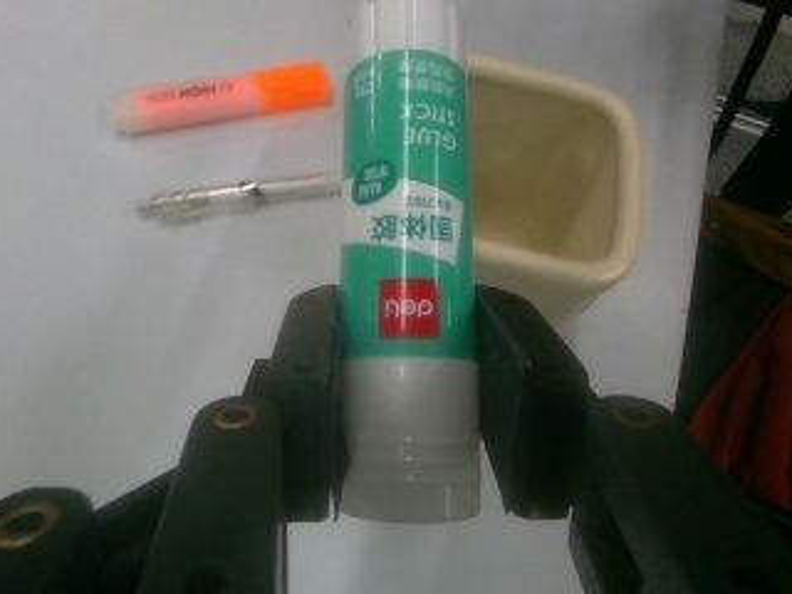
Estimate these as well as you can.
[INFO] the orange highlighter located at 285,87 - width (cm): 2.3
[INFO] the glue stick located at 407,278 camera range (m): 0.083
